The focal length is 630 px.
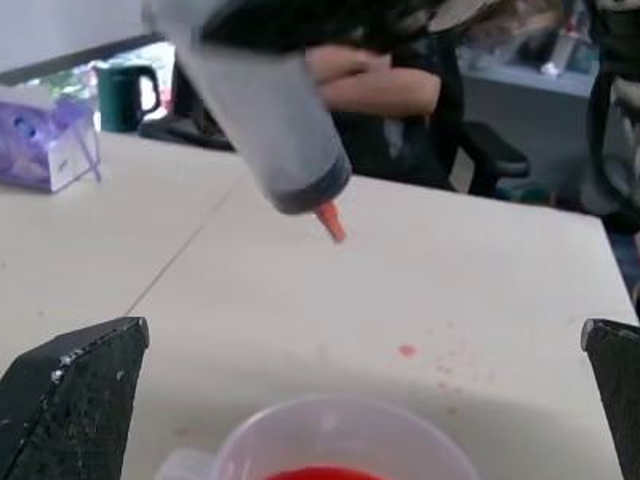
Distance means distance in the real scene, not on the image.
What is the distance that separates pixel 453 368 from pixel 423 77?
2.524 feet

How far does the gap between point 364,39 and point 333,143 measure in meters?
0.050

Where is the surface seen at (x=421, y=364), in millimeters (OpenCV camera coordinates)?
(68, 84, 420)

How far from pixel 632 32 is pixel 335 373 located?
0.245 meters

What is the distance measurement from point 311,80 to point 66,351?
19.4 cm

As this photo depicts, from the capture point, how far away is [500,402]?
0.393 meters

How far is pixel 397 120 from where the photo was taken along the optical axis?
1109 millimetres

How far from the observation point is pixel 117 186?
63.2 cm

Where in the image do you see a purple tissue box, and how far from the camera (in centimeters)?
[20, 146], 59.0 centimeters

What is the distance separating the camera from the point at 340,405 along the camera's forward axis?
243mm

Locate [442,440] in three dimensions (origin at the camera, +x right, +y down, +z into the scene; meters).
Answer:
(0.045, 0.075, 0.230)

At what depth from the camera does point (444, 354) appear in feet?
1.420

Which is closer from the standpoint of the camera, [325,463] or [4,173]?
[325,463]

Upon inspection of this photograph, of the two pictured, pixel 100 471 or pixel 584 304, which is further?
pixel 584 304

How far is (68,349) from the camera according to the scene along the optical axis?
0.076 metres

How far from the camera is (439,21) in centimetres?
25.1

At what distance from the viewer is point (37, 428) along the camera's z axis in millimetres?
63

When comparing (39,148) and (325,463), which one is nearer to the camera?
(325,463)
